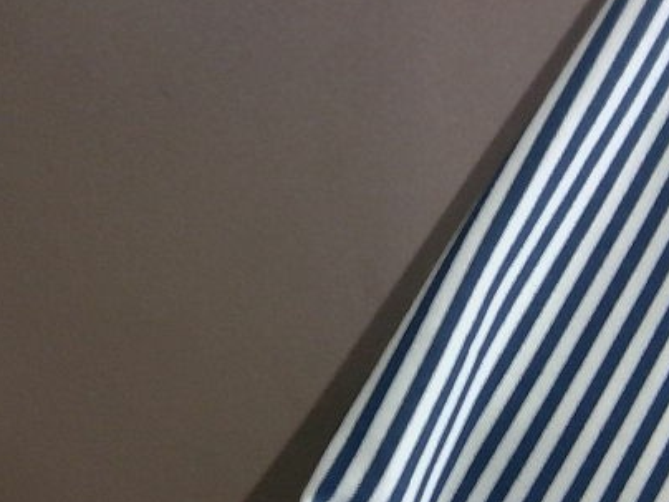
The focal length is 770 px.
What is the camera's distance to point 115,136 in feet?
0.569

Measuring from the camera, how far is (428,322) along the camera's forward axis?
0.164 meters

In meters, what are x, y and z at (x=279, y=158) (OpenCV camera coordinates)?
(-0.012, -0.020, 0.172)

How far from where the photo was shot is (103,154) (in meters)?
0.173

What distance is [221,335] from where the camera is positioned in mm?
166

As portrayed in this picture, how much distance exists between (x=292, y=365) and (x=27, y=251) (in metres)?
0.064

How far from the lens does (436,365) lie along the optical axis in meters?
0.162

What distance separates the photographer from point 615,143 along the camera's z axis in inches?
6.76

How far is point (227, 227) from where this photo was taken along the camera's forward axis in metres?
0.170

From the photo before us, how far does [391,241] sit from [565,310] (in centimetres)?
4.1

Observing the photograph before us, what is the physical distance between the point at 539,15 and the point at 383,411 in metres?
0.094

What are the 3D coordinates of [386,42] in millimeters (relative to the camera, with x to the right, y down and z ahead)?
(12, -46, 175)

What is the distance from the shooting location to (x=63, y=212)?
0.561 feet

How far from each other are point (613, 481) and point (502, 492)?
0.92 inches

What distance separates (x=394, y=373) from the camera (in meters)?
0.162

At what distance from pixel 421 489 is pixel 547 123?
8.4 centimetres

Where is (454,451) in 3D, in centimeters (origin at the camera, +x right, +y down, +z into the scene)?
(2.5, 4.3, 16.1)

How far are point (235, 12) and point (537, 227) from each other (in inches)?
3.25
